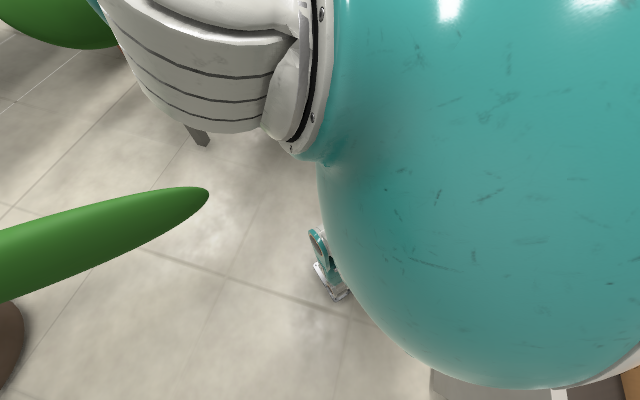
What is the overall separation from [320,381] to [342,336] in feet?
0.59

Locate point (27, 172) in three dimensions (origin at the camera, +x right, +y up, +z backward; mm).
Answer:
(-1626, 153, -1281)

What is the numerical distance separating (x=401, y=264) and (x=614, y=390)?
0.74m

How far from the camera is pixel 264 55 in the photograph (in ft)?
0.36

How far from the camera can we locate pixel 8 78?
1599 mm

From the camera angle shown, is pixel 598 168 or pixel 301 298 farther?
pixel 301 298

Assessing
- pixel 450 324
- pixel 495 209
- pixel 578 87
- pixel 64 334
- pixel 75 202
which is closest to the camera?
pixel 578 87

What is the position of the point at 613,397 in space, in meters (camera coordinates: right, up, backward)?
(0.613, -0.413, -0.482)

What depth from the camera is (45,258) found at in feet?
2.09

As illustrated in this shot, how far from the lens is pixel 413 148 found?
0.13m

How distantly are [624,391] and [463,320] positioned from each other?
69.4 centimetres

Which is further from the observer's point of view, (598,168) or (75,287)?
(75,287)

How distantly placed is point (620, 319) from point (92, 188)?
1802mm

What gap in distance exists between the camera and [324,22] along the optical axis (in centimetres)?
10.1

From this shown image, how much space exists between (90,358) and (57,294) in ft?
1.11

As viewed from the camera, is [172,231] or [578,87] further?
[172,231]

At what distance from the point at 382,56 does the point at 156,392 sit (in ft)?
4.25

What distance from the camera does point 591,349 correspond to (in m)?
0.14

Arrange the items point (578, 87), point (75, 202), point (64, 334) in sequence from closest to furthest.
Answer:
point (578, 87) < point (64, 334) < point (75, 202)

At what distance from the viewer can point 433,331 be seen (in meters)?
0.18

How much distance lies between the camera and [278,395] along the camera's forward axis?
2.930 ft

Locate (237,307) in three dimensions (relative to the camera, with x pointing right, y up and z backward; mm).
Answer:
(-366, -477, -1023)

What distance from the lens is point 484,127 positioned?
0.357 feet
